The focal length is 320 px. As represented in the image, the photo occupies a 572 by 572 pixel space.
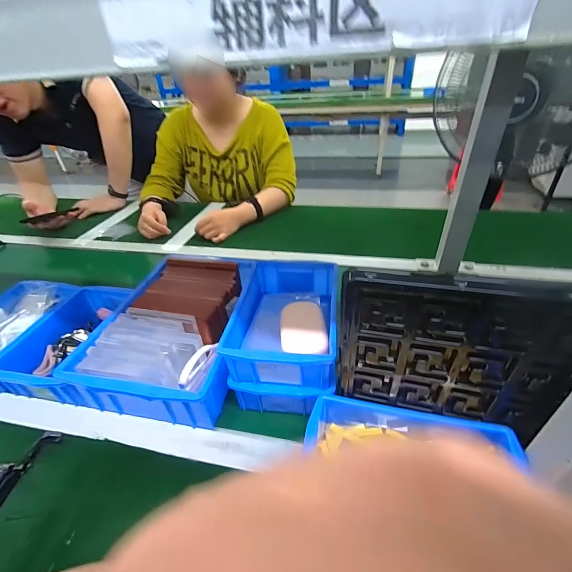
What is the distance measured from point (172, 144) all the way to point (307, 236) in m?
0.567

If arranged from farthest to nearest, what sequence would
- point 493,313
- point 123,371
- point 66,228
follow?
point 66,228, point 123,371, point 493,313

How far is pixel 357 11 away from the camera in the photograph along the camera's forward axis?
142 millimetres

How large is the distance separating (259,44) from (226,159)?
36.60 inches

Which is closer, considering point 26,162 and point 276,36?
point 276,36

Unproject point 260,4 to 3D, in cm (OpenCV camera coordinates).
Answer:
(-1.2, -13.1, 14.8)

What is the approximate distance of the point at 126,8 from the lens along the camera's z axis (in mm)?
159

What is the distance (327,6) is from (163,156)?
3.453 ft

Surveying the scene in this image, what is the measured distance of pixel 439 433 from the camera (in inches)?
13.34

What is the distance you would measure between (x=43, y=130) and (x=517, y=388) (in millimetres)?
1464

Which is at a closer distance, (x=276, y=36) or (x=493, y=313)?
(x=276, y=36)

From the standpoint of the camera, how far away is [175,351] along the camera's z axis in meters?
0.434

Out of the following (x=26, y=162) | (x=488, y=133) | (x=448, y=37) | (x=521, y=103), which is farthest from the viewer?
(x=26, y=162)

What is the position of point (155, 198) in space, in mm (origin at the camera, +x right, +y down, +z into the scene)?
(-403, -271, 983)

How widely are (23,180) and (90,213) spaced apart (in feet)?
1.171

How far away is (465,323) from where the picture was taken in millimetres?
248

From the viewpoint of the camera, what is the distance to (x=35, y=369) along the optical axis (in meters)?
0.497

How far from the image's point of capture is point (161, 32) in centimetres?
16.3

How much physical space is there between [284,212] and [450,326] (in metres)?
0.708

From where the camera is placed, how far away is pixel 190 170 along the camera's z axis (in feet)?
3.486

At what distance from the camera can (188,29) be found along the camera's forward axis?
0.523 feet

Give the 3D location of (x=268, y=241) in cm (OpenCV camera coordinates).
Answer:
(-4.9, -12.6, 89.0)
